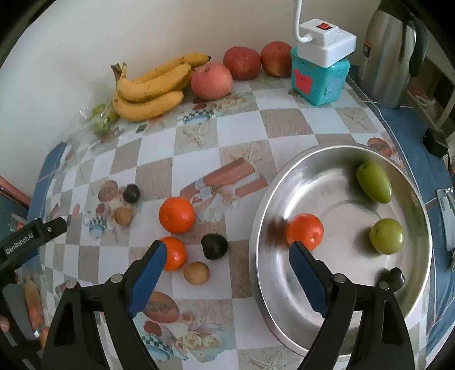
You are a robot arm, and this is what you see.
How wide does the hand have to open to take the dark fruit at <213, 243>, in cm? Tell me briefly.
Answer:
Close to 2.5 cm.
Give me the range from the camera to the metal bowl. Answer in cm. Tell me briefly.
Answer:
About 18.1 cm.
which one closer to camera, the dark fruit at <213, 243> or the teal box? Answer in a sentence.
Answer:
It's the dark fruit.
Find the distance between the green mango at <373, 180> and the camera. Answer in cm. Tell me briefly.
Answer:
About 14.2 cm.
